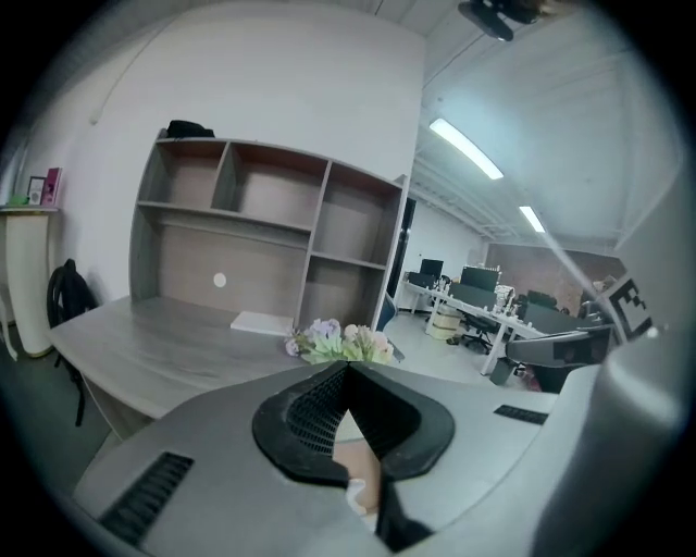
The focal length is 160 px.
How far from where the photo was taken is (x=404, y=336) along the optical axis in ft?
8.093

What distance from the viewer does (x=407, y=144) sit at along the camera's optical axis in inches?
22.92

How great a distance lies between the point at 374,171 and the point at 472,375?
2363mm

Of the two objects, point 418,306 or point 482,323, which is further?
point 418,306

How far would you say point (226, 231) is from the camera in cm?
47.5

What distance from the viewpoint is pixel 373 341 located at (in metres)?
0.460

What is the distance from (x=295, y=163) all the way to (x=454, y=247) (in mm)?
4515

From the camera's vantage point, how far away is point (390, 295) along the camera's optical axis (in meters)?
3.708

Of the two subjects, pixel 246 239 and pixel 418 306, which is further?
pixel 418 306

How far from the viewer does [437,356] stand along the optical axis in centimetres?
194.6

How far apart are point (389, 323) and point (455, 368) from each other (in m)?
1.417

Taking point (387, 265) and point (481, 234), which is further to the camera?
point (481, 234)

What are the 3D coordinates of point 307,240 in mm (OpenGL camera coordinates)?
(-140, 128, -558)

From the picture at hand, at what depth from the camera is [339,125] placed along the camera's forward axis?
1.623 feet

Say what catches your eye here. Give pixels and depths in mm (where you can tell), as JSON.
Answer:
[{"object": "drawer", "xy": [356, 467]}, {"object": "flowers", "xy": [337, 342], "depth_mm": 414}, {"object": "desk", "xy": [151, 349]}]

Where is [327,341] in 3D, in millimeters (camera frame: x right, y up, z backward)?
(-47, -157, -385)

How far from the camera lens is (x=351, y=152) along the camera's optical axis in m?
0.532

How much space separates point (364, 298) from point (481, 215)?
438.5cm
